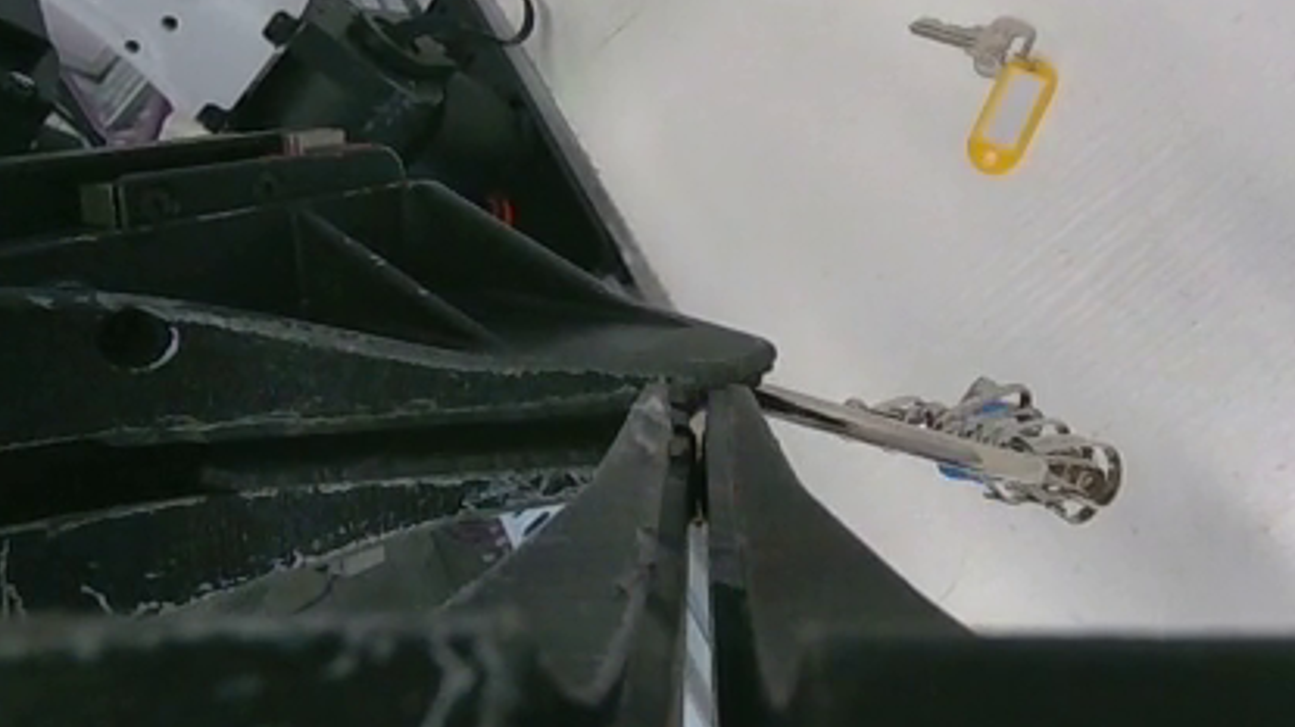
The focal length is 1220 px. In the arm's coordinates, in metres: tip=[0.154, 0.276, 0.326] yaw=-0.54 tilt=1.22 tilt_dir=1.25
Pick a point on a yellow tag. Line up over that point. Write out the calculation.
Yellow tag: pixel (1025, 85)
Spot straight below the gripper: (1180, 538)
Offset right in the picture ≈ -0.041 m
Offset up in the picture ≈ 0.173 m
Picture right, in the arm's axes = (cos(yaw), sin(yaw)) = (cos(-0.54), sin(-0.54)) = (0.858, -0.514)
Picture up, in the arm's axes = (-sin(yaw), cos(yaw)) = (0.514, 0.858)
Move = offset right × picture right + offset up × picture up = -0.041 × (0.858, -0.514) + 0.173 × (0.514, 0.858) = (0.054, 0.170) m
Goal = tip + move = (0.154, 0.276) + (0.054, 0.170) = (0.208, 0.446) m
Distance to move = √(0.054² + 0.170²) = 0.178 m
Lined up before moving (within 0.02 m)? 0.178 ≥ 0.02, so no
